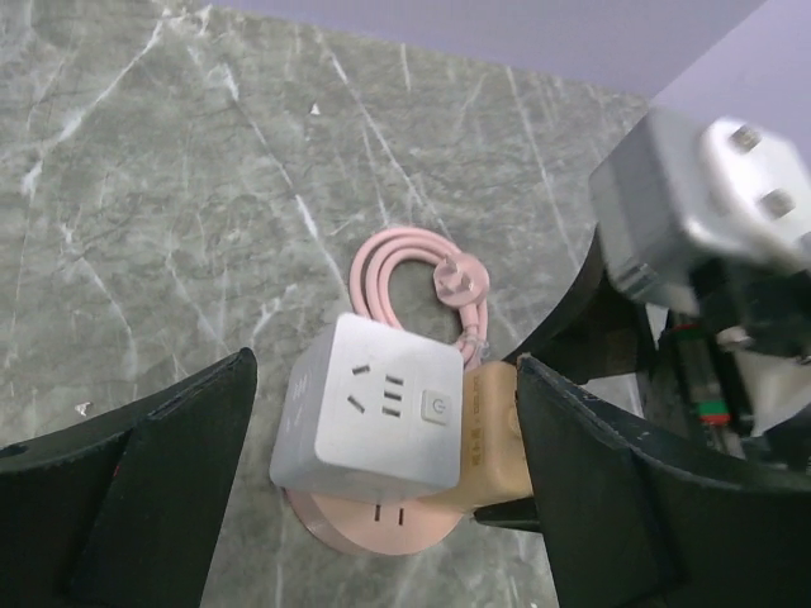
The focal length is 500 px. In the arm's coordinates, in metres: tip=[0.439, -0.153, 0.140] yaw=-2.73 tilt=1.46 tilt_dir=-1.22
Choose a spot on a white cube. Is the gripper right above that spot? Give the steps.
White cube: pixel (374, 405)
Where the gripper would land: (336, 405)
Offset right in the picture ≈ 0.014 m
Offset up in the picture ≈ 0.003 m
Picture right, in the arm's axes = (cos(yaw), sin(yaw)) = (cos(-2.73), sin(-2.73)) = (-0.916, -0.400)
Picture up, in the arm's axes = (-sin(yaw), cos(yaw)) = (0.400, -0.916)
Move = offset right × picture right + offset up × picture up = 0.014 × (-0.916, -0.400) + 0.003 × (0.400, -0.916) = (-0.012, -0.008) m
New position = tip + move = (0.439, -0.153) + (-0.012, -0.008) = (0.427, -0.161) m
Distance to move = √((-0.012)² + (-0.008)²) = 0.014 m
Lined up (within 0.02 m)? 0.014 < 0.02, so yes
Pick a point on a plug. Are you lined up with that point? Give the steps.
Plug: pixel (459, 283)
Where the gripper would land: (336, 405)
Offset right in the picture ≈ 0.104 m
Offset up in the picture ≈ 0.129 m
Picture right, in the arm's axes = (cos(yaw), sin(yaw)) = (cos(-2.73), sin(-2.73)) = (-0.916, -0.400)
Picture up, in the arm's axes = (-sin(yaw), cos(yaw)) = (0.400, -0.916)
Move = offset right × picture right + offset up × picture up = 0.104 × (-0.916, -0.400) + 0.129 × (0.400, -0.916) = (-0.044, -0.160) m
New position = tip + move = (0.439, -0.153) + (-0.044, -0.160) = (0.395, -0.313) m
Distance to move = √((-0.044)² + (-0.160)²) = 0.166 m
Lined up (within 0.02 m)? 0.166 ≥ 0.02, so no
